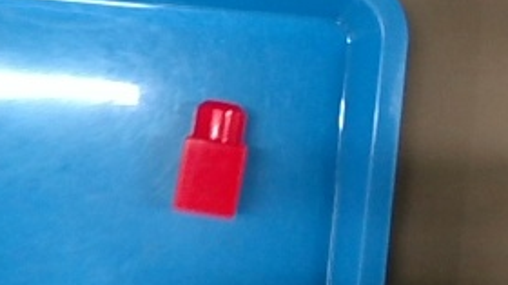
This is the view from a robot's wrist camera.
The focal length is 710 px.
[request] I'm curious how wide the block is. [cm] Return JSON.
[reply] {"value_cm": 3.2}
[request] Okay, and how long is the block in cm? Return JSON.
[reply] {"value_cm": 5.7}
